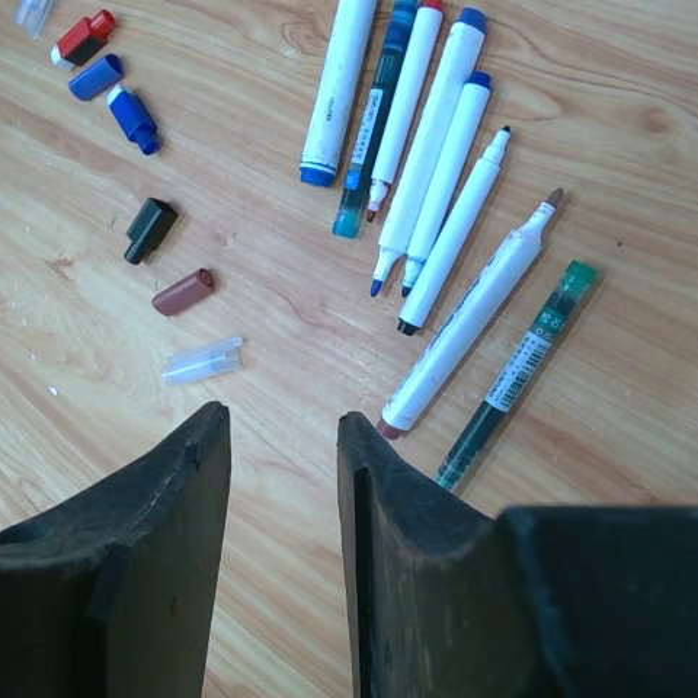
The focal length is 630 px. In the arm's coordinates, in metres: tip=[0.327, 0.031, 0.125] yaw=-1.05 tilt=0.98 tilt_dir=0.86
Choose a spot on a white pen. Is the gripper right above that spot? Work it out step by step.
White pen: at (473, 101)
Going straight down, the gripper lands at: (412, 396)
Offset right in the image ≈ 0.026 m
Offset up in the image ≈ 0.108 m
Image right, in the arm's axes = (cos(yaw), sin(yaw)) = (cos(-1.05), sin(-1.05)) = (0.498, -0.867)
Image up, in the arm's axes = (-sin(yaw), cos(yaw)) = (0.867, 0.498)
Move = offset right · image right + offset up · image up = 0.026 · (0.498, -0.867) + 0.108 · (0.867, 0.498) = (0.107, 0.031) m
Goal = tip + move = (0.327, 0.031) + (0.107, 0.031) = (0.434, 0.062) m
Distance to move = √(0.107² + 0.031²) = 0.111 m
Lined up (within 0.02 m)? 0.111 ≥ 0.02, so no
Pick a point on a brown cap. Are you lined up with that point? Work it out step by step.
Brown cap: at (191, 290)
Going straight down, the gripper lands at: (412, 396)
Offset right in the image ≈ -0.109 m
Offset up in the image ≈ 0.047 m
Image right, in the arm's axes = (cos(yaw), sin(yaw)) = (cos(-1.05), sin(-1.05)) = (0.498, -0.867)
Image up, in the arm's axes = (-sin(yaw), cos(yaw)) = (0.867, 0.498)
Move = offset right · image right + offset up · image up = -0.109 · (0.498, -0.867) + 0.047 · (0.867, 0.498) = (-0.014, 0.118) m
Goal = tip + move = (0.327, 0.031) + (-0.014, 0.118) = (0.313, 0.149) m
Distance to move = √((-0.014)² + 0.118²) = 0.119 m
Lined up (within 0.02 m)? 0.119 ≥ 0.02, so no
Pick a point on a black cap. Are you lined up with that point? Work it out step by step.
Black cap: at (156, 217)
Going straight down, the gripper lands at: (412, 396)
Offset right in the image ≈ -0.125 m
Offset up in the image ≈ 0.083 m
Image right, in the arm's axes = (cos(yaw), sin(yaw)) = (cos(-1.05), sin(-1.05)) = (0.498, -0.867)
Image up, in the arm's axes = (-sin(yaw), cos(yaw)) = (0.867, 0.498)
Move = offset right · image right + offset up · image up = -0.125 · (0.498, -0.867) + 0.083 · (0.867, 0.498) = (0.010, 0.150) m
Goal = tip + move = (0.327, 0.031) + (0.010, 0.150) = (0.337, 0.181) m
Distance to move = √(0.010² + 0.150²) = 0.150 m
Lined up (within 0.02 m)? 0.150 ≥ 0.02, so no
